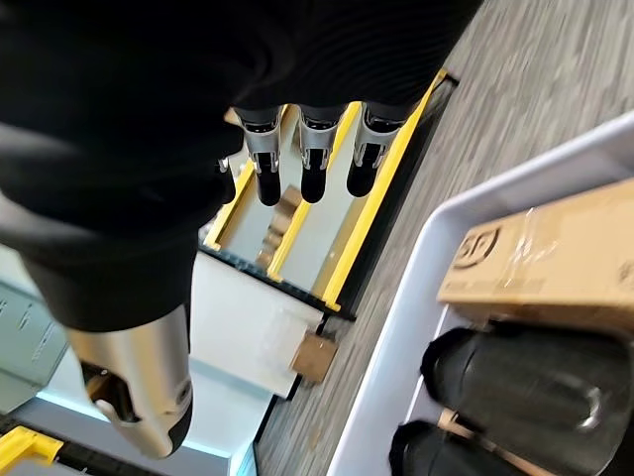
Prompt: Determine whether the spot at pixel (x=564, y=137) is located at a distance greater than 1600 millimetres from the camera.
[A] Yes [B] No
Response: [B]

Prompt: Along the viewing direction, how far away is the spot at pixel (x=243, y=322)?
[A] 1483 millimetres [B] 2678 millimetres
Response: [A]

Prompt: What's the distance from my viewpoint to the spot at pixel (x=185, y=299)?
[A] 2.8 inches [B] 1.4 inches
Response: [A]

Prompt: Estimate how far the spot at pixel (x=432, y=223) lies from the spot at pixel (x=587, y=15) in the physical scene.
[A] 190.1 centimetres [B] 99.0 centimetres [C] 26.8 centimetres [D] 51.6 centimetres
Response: [B]

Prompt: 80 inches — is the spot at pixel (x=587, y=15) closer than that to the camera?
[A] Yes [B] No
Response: [A]

